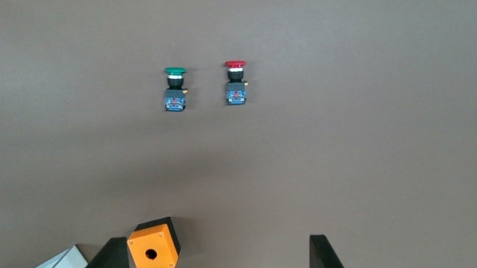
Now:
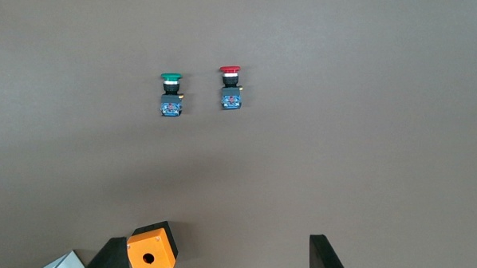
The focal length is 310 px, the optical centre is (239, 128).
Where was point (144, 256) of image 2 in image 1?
[147, 252]
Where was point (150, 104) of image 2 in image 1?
[154, 98]
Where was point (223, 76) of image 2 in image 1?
[228, 70]
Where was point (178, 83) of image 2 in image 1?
[182, 77]
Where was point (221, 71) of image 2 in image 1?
[226, 66]
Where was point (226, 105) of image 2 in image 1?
[230, 100]
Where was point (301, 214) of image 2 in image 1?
[305, 211]
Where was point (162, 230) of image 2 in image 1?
[165, 225]
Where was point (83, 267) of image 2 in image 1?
[85, 263]
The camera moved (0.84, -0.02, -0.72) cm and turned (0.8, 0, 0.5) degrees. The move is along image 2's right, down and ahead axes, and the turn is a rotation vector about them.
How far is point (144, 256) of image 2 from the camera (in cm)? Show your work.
Match in image 1: (147, 252)
Lens distortion: small
Without the rotation = (147, 252) rotated by (-0.8, 0, -0.5) degrees = (148, 258)
Disparity in x = 148 − 144 = 4 px, too small to triangulate
Depth ≈ 58.5 cm
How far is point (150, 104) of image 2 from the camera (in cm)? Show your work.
Match in image 1: (154, 98)
Lens distortion: small
Without the rotation = (154, 98) rotated by (-0.8, 0, -0.5) degrees = (154, 103)
Disparity in x = 154 − 150 = 4 px, too small to triangulate
Depth ≈ 59.7 cm
